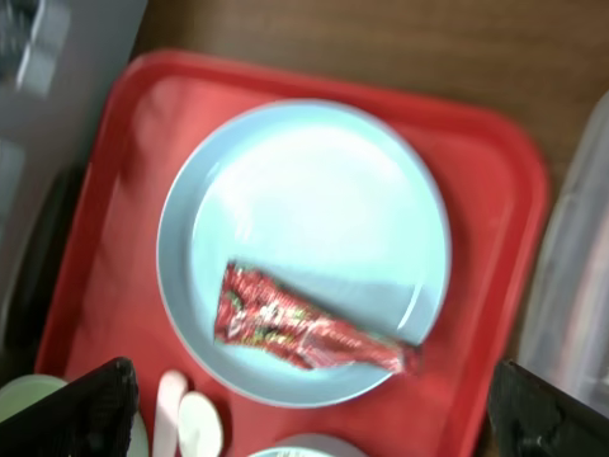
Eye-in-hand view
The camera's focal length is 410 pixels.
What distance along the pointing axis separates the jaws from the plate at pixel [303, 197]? 17.7 centimeters ahead.
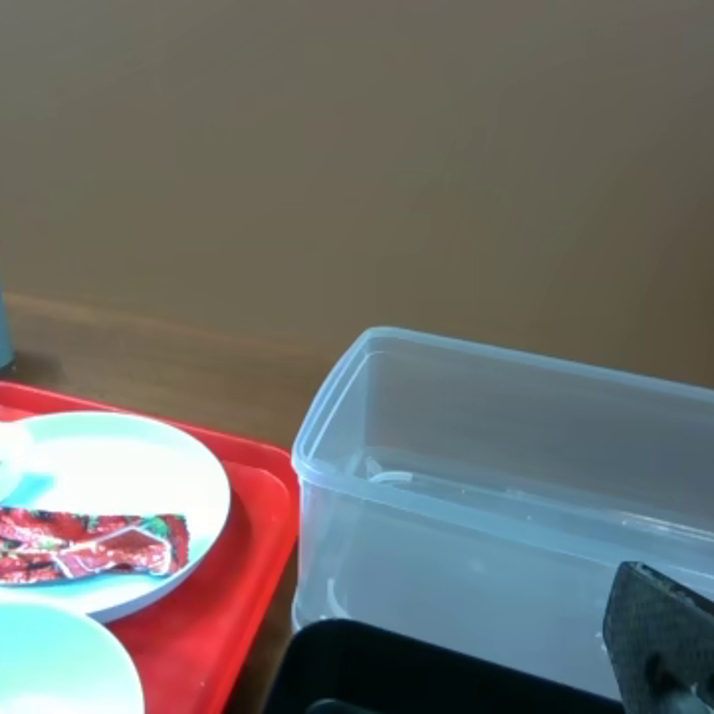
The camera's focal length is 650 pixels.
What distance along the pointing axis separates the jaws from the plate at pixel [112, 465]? 28.2 centimeters ahead.
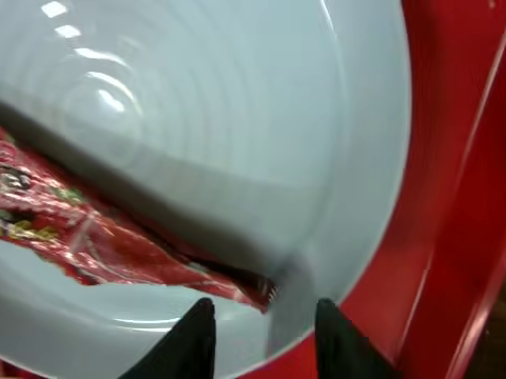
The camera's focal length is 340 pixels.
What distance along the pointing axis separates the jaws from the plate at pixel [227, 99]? 3.0 centimeters ahead.
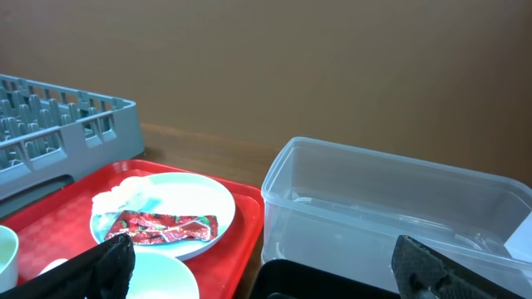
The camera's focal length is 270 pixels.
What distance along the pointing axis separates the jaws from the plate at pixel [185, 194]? 28.2 centimeters ahead.
